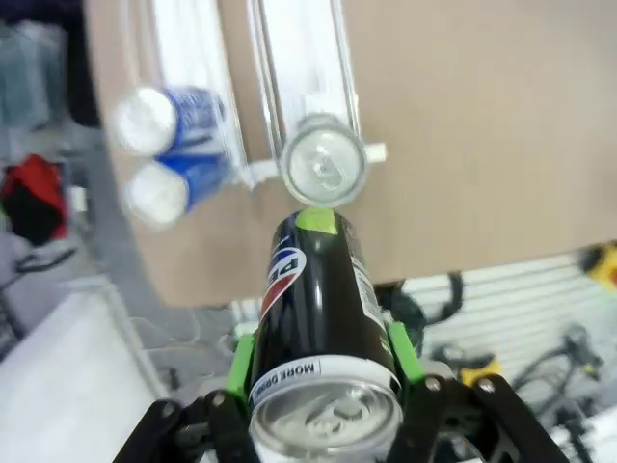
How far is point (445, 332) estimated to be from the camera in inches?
23.85

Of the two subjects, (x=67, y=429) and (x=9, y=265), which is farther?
(x=9, y=265)

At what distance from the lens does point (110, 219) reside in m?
1.36

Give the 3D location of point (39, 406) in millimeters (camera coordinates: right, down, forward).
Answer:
(-1031, 645, 934)

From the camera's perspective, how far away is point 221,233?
398 millimetres

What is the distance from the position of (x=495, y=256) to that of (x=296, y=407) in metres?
0.38

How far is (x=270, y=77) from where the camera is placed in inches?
12.82

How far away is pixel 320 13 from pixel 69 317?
1.60m

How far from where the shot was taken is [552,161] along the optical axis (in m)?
0.35

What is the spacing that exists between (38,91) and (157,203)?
1.37 m

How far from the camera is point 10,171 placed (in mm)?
1058

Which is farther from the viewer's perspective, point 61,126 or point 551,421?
point 61,126

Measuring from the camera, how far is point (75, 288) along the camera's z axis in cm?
150.6

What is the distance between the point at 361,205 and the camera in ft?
1.24

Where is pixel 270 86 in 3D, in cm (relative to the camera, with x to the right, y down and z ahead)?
(-3.9, -15.2, 32.9)

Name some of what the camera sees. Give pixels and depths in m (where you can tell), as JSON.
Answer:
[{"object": "lane", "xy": [301, 53], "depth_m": 0.313}, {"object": "dark Pepsi can", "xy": [318, 280]}]

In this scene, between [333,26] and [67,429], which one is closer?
[333,26]

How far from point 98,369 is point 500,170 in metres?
1.68
